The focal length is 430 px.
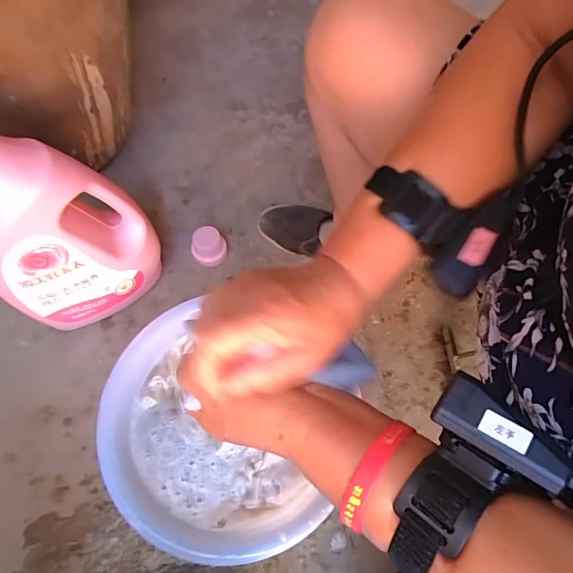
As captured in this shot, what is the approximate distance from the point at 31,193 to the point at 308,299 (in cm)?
37.5

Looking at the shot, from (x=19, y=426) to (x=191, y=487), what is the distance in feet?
0.962

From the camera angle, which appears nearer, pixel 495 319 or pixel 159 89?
pixel 495 319

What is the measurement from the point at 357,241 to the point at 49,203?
38.4 centimetres

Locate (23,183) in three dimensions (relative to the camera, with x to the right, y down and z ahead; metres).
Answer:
(-0.286, -0.112, 0.467)

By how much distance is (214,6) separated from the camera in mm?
1094

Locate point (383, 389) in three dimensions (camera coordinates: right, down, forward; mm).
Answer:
(150, 160, 663)

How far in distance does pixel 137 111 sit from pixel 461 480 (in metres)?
0.946

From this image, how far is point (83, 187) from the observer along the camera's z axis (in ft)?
1.753

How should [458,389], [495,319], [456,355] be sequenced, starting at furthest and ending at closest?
[456,355] → [495,319] → [458,389]

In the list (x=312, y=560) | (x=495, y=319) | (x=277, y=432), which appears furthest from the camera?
(x=312, y=560)

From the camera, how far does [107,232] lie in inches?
23.49

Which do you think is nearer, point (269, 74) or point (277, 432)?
point (277, 432)

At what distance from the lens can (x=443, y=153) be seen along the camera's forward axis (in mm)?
289

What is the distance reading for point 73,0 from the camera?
0.558 metres

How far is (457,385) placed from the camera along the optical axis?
241 mm

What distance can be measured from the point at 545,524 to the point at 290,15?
1.184m

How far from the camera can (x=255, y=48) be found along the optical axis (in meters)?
1.031

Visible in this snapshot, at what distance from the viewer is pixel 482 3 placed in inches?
43.96

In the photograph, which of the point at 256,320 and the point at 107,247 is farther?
the point at 107,247

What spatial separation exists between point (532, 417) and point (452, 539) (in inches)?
4.07

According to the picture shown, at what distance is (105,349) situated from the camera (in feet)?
2.259

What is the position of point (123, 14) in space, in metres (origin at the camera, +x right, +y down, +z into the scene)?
(-0.256, -0.427, 0.674)
